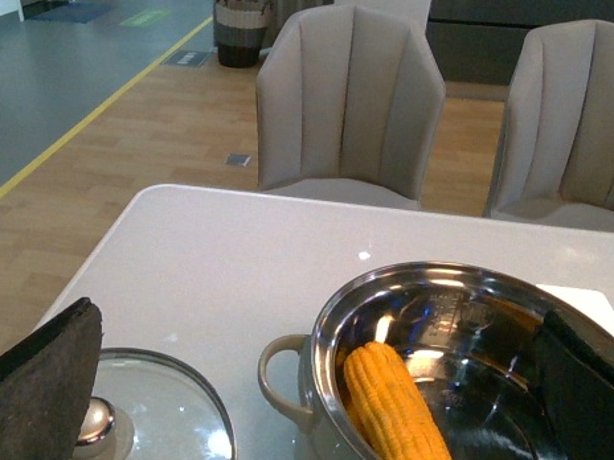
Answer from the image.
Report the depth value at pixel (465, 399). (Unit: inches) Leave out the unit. 18.6
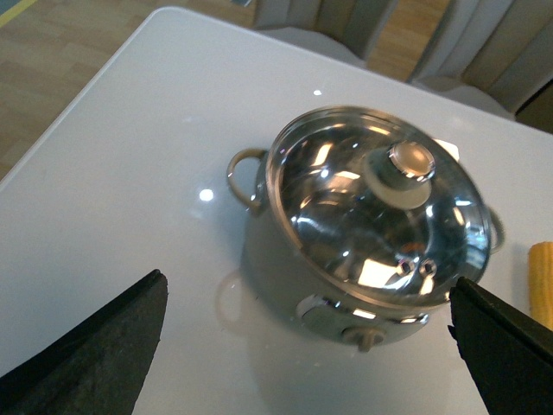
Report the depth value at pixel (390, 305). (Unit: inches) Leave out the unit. 11.3
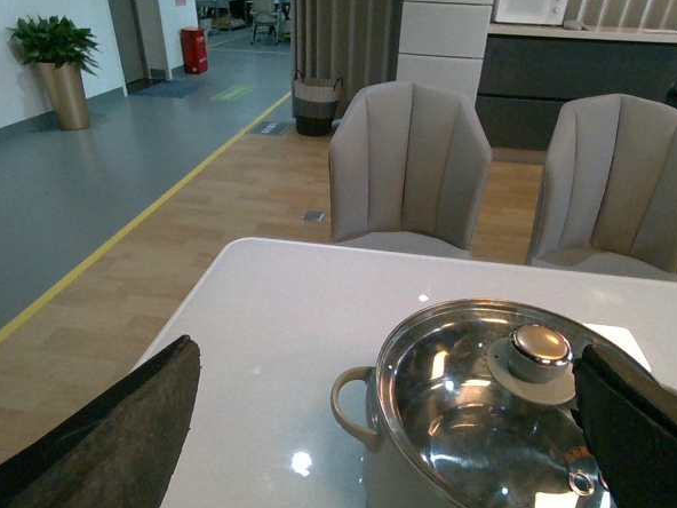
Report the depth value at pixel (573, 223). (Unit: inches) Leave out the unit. 55.7
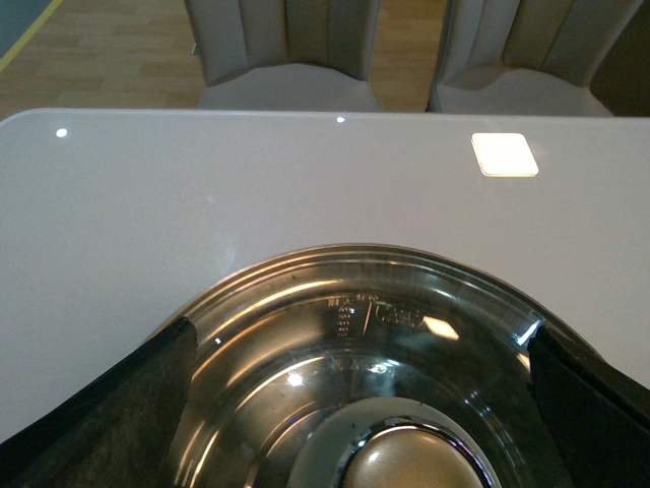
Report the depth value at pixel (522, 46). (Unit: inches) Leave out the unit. 44.5
